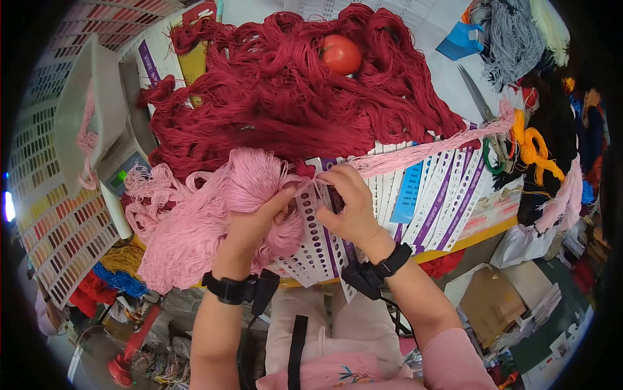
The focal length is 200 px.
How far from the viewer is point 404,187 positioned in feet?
0.963

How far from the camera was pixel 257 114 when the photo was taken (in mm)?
244

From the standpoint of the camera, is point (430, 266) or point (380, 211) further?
point (430, 266)

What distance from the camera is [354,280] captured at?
10.47 inches

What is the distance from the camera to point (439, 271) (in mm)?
565

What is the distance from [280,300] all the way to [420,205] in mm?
426

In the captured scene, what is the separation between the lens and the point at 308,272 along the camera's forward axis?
14.68 inches

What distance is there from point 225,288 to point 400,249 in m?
0.243

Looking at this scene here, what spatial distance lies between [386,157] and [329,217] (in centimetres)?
11.5

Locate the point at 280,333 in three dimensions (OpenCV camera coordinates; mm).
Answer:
(-76, 340, 403)

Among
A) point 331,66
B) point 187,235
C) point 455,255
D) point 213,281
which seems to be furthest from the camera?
point 455,255

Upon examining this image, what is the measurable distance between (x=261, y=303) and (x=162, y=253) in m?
0.255

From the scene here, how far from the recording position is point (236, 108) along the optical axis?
0.208m

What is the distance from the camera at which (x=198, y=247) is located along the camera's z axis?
29.9 centimetres

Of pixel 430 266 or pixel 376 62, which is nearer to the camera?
pixel 376 62

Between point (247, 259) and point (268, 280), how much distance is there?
0.045m

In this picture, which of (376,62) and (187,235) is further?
(187,235)

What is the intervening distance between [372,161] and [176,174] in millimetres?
297

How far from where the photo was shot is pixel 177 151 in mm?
239

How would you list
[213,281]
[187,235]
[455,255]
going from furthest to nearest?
[455,255] > [187,235] > [213,281]

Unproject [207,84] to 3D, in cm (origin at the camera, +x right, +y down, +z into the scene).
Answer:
(-13.9, -14.7, 20.9)

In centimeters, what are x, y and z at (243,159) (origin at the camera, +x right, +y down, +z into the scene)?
(-8.4, -4.4, 23.2)

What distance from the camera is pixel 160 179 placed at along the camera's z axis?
0.236 metres
